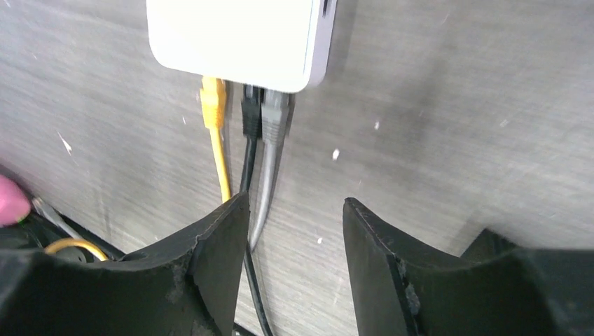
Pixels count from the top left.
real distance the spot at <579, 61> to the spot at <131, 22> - 25.0 cm.
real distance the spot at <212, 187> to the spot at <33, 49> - 21.1 cm.
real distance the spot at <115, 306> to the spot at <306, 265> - 17.4 cm.
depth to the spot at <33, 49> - 26.5 cm.
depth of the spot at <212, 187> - 22.8 cm.
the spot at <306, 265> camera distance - 21.4 cm.
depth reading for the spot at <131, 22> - 20.7 cm.
